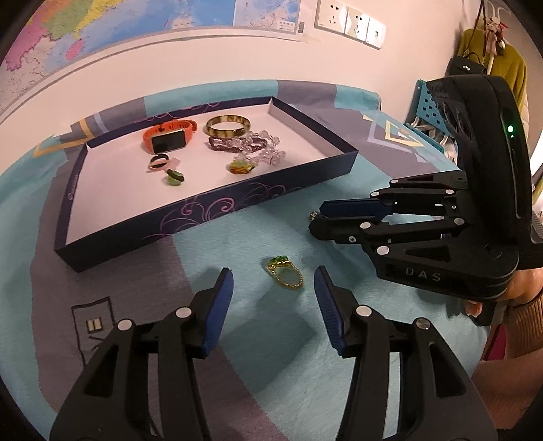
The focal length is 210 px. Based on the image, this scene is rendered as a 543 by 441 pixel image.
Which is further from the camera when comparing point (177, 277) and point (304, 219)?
point (304, 219)

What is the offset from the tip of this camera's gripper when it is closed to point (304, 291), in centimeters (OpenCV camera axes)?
(2.1, 1.4, 0.1)

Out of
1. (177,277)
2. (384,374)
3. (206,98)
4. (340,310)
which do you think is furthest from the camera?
(206,98)

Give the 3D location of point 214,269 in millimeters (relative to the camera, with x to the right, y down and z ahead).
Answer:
(-40, 35, 135)

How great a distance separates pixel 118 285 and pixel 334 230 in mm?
161

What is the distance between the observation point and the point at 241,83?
0.324m

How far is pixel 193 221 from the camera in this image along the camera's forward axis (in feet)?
0.494

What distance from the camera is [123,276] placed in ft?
0.387

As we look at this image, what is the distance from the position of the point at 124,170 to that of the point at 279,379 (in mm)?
244

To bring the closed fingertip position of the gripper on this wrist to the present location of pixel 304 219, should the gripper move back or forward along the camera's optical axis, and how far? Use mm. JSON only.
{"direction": "forward", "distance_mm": 44}

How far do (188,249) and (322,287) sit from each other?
98mm

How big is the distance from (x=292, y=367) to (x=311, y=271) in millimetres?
68

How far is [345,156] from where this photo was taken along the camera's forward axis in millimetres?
199

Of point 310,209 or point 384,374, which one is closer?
point 384,374

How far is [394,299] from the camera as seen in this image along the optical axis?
0.131 meters

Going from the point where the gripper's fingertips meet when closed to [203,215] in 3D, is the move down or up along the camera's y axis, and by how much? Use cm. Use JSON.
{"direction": "up", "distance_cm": 3.7}

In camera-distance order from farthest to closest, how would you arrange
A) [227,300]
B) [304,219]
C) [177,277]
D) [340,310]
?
[304,219]
[177,277]
[227,300]
[340,310]

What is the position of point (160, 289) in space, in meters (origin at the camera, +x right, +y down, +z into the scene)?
(-0.075, 0.047, 0.119)

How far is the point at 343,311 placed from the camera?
7.6cm

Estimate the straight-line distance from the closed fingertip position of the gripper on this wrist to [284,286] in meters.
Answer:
0.013

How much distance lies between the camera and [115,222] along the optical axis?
14.3 cm

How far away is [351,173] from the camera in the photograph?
230mm

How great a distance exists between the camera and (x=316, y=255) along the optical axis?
0.152m

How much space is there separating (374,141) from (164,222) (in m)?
0.327

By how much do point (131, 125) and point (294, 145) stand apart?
224mm

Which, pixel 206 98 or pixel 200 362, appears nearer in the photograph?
pixel 200 362

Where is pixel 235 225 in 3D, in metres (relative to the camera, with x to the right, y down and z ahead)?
(-0.030, 0.005, 0.163)
